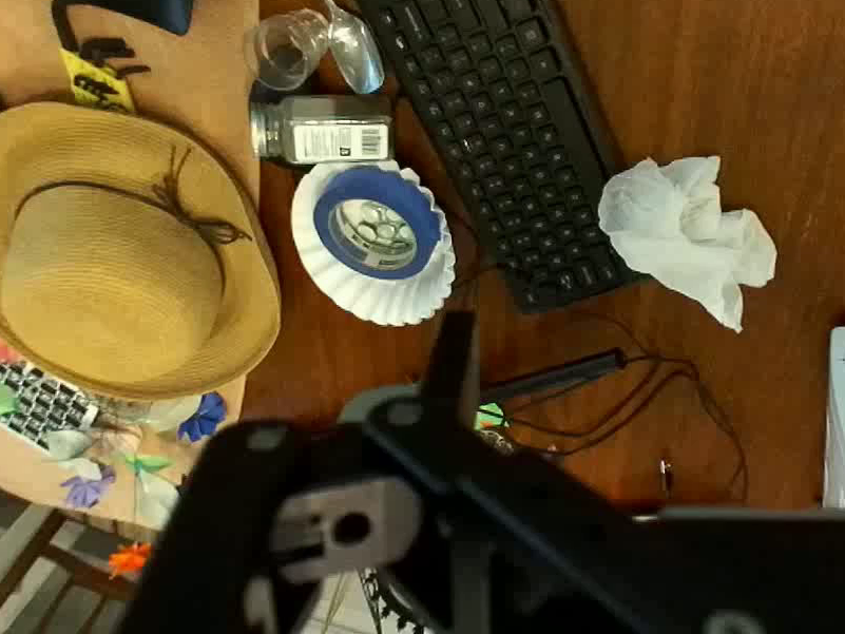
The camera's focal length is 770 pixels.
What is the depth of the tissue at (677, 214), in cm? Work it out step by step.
True size ≈ 15.4 cm
Endpoints: (615, 176), (773, 274)
Apparent size = √((773 − 615)² + (274 − 176)²) = 186 px
Depth = focal length × true size / apparent size = 770 × 15.4 / 186 = 63.8 cm
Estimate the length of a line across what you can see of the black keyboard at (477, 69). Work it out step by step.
True size ≈ 13.2 cm
Endpoints: (413, 103), (563, 25)
Apparent size = √((563 − 413)² + (103 − 25)²) = 169 px
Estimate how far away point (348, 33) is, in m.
0.595
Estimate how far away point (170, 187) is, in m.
0.697
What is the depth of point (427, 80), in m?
0.598
